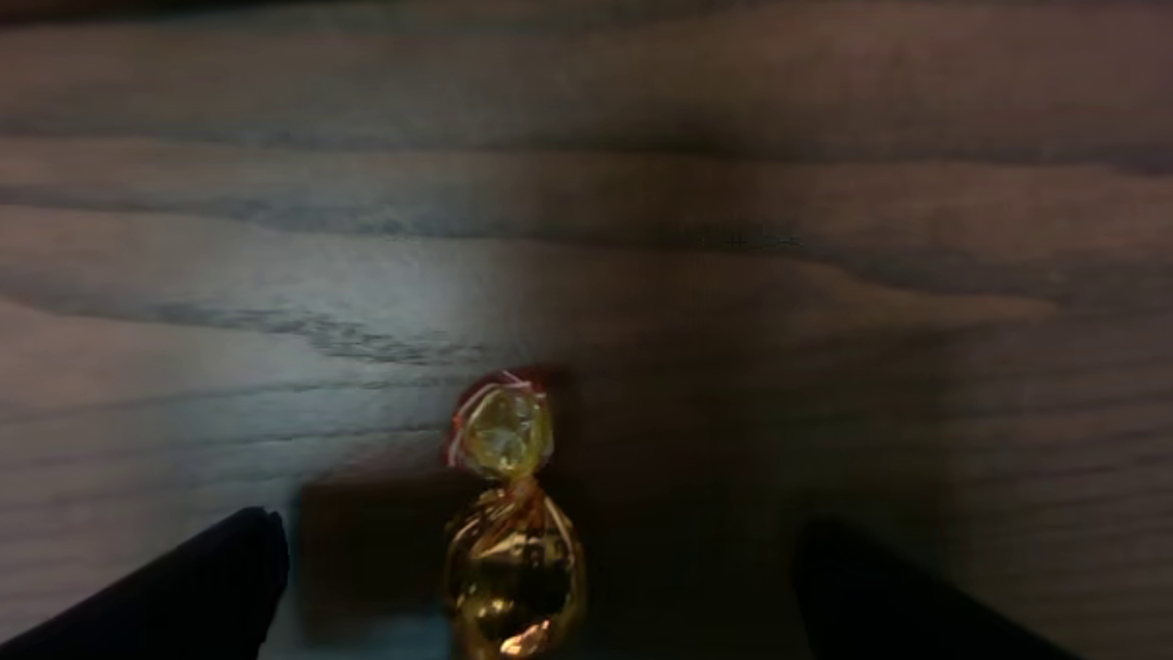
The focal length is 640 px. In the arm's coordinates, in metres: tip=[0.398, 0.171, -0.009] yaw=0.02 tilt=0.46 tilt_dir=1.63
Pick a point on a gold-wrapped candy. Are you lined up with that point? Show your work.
Gold-wrapped candy: pixel (508, 528)
Going straight down, the gripper lands at: (549, 515)
Gap right in the image: about -0.006 m
Gap up in the image: about -0.001 m
Image right, in the arm's axes = (cos(yaw), sin(yaw)) = (cos(0.02), sin(0.02)) = (1.000, 0.020)
Image up, in the arm's axes = (-sin(yaw), cos(yaw)) = (-0.020, 1.000)
Move = gap right * image right + gap up * image up = -0.006 * (1.000, 0.020) + (-0.001) * (-0.020, 1.000) = (-0.006, -0.001) m
New position = tip + move = (0.398, 0.171) + (-0.006, -0.001) = (0.392, 0.170) m
Distance to move = sqrt((-0.006)^2 + (-0.001)^2) = 0.006 m
Lined up (within 0.02 m)? 0.006 < 0.02, so yes
